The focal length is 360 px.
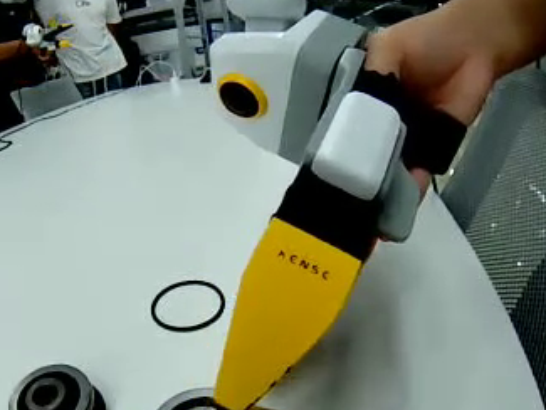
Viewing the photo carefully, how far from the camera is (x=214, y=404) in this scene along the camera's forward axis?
0.117m

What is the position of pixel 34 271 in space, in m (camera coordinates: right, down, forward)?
(-0.183, 0.048, 0.227)

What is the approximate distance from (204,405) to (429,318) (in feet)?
0.447

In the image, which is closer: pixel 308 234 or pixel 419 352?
pixel 308 234

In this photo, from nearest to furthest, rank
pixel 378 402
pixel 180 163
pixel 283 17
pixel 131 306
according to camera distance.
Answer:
pixel 378 402
pixel 283 17
pixel 131 306
pixel 180 163

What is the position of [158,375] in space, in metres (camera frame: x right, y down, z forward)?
(-0.053, 0.082, 0.150)

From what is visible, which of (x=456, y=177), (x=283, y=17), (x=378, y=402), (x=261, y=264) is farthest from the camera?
(x=456, y=177)

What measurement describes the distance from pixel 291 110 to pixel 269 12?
5.2 cm

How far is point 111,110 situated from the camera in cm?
92.3

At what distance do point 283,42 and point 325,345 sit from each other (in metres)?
0.145

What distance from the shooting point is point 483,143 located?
301 millimetres

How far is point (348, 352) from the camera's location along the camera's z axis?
0.166 meters

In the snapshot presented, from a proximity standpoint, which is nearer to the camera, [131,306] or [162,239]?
[131,306]

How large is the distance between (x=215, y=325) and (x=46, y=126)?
3.137ft

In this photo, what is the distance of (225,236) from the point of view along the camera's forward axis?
0.879ft

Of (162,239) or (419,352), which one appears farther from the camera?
(162,239)

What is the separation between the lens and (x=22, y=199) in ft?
1.197

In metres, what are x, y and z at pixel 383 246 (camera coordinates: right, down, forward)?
(0.083, 0.028, 0.253)

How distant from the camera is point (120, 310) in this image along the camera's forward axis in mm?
192

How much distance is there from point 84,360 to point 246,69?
0.169 metres

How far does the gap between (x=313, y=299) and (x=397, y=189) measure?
53 millimetres

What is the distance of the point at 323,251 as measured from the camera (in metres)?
0.096

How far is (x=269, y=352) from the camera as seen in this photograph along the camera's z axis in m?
0.093
